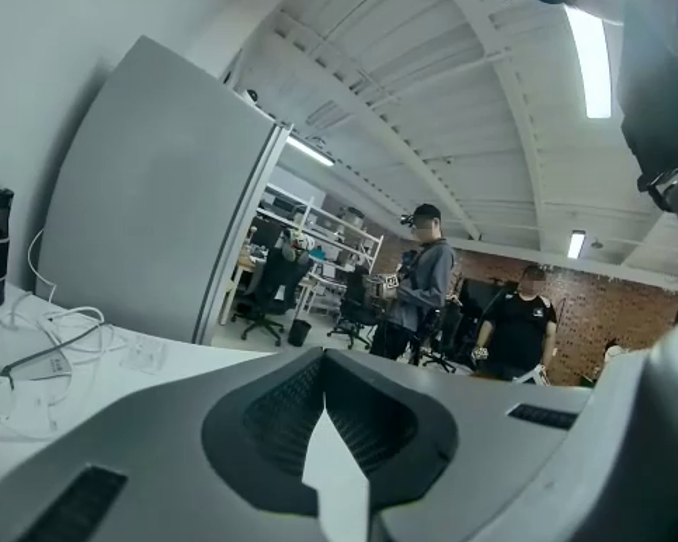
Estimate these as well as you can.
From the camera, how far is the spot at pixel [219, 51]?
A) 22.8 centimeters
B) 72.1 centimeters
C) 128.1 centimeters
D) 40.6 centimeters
B) 72.1 centimeters
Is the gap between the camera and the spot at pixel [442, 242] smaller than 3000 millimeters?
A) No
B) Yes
B) Yes
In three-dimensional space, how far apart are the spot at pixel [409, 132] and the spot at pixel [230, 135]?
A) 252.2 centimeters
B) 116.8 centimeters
A) 252.2 centimeters
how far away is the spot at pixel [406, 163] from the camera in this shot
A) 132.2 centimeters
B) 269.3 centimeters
B) 269.3 centimeters
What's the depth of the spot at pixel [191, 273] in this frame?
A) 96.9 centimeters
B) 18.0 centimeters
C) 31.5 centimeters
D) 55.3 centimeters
D) 55.3 centimeters
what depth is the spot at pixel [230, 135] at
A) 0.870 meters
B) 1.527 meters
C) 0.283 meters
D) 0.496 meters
D) 0.496 meters
